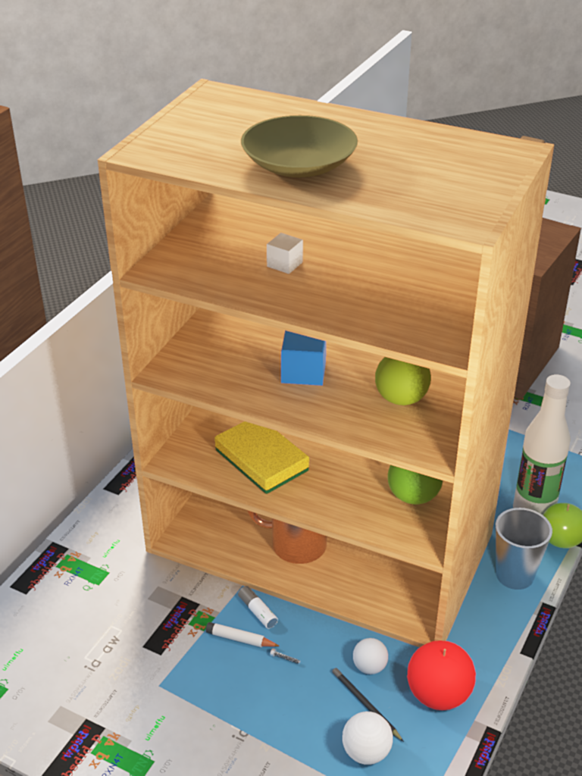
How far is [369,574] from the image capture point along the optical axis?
4.793 ft

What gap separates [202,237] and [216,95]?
0.538 ft

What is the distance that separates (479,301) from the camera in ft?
3.42

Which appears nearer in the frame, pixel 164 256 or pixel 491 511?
pixel 164 256

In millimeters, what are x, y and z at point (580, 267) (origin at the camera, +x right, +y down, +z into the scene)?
(544, -226, 2068)

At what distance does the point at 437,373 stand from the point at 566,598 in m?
1.06

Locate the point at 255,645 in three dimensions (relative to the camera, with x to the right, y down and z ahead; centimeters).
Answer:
(-4.5, 32.2, 137.6)

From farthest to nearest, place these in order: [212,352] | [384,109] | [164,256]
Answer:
[384,109] → [212,352] → [164,256]

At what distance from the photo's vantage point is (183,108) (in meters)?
1.24

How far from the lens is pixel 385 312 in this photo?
117.6 centimetres

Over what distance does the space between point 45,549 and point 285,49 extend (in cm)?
250.6

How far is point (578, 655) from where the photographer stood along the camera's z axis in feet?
6.91

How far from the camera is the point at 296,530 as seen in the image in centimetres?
143.7

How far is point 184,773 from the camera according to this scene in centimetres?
124.2

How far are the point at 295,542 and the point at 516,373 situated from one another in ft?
1.20

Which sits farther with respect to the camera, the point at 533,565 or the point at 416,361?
the point at 533,565

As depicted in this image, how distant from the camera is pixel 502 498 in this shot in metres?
1.59
